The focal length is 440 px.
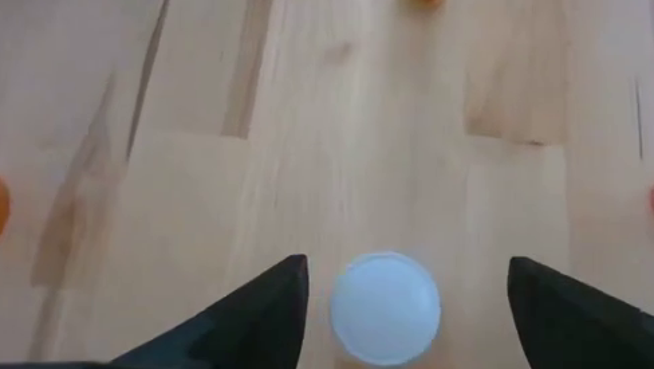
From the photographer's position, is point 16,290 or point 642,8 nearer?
point 16,290

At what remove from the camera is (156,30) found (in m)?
0.191

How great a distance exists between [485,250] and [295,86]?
0.101 m

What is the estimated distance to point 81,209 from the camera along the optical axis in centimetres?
16.9

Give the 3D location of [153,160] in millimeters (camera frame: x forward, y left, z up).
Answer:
(174, 66, 9)

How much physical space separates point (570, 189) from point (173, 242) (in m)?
0.157

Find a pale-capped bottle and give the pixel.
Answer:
(385, 307)

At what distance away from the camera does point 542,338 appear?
0.274ft

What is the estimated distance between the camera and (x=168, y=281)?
6.34 inches

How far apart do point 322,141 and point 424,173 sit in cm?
4.3

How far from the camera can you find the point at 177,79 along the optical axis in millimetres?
184

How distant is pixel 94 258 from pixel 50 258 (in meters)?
0.015

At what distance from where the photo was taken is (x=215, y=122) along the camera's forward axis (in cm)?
17.8

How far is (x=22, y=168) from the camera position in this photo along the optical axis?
174 millimetres

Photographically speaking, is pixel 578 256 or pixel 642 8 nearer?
pixel 578 256

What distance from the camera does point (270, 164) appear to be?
0.173 m

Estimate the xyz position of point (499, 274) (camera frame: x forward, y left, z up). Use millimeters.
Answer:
(159, -66, -34)
